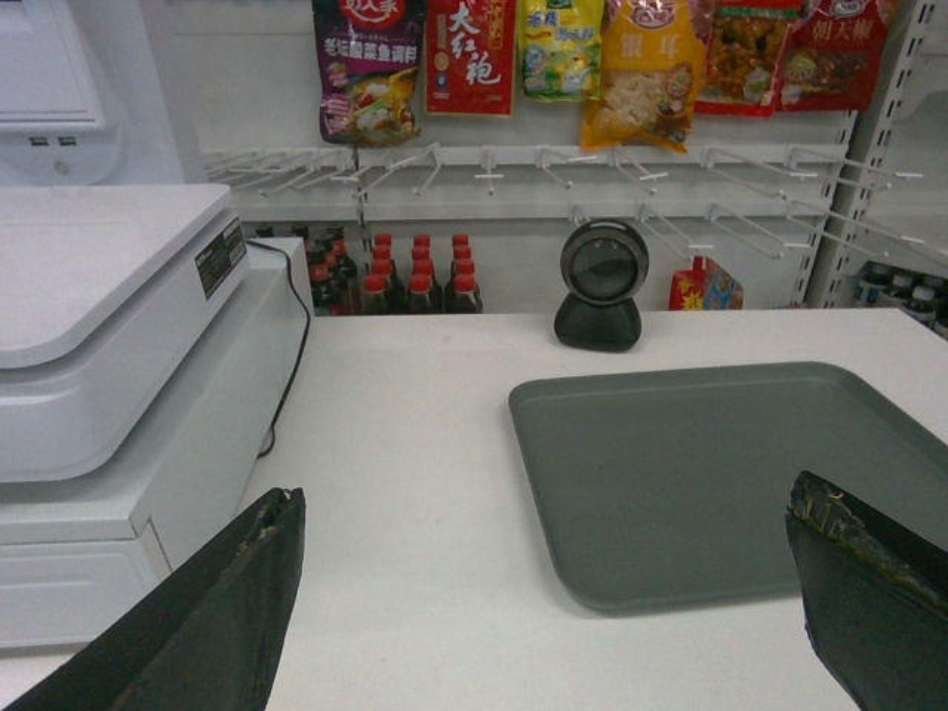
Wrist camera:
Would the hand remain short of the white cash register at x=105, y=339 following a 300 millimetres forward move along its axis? no
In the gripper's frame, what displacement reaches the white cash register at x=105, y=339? left by 200 millimetres, down by 70 millimetres, forward by 192 millimetres
